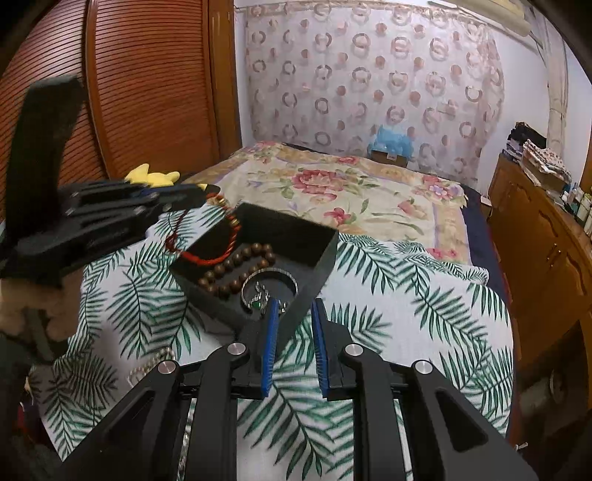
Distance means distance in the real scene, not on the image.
direct distance point 333,305–point 322,156: 124 cm
distance camera to point 333,305: 23 cm
point 349,76–point 340,119 distance: 41 cm
